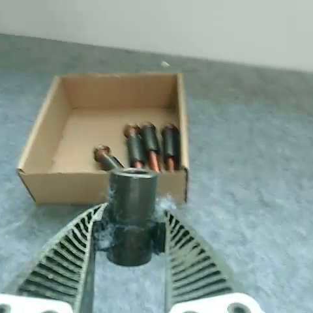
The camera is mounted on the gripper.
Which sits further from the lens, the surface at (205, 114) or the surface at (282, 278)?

Seen from the camera, of the surface at (282, 278) and the surface at (205, 114) the further one is the surface at (205, 114).

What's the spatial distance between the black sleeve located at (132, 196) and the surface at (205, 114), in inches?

The distance separating the black sleeve located at (132, 196) and the surface at (205, 114) is roughly 11.3 in.

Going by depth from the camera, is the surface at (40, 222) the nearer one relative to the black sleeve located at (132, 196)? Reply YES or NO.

NO.

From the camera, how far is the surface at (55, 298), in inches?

The range from the camera to the surface at (55, 298) is 3.0 in.

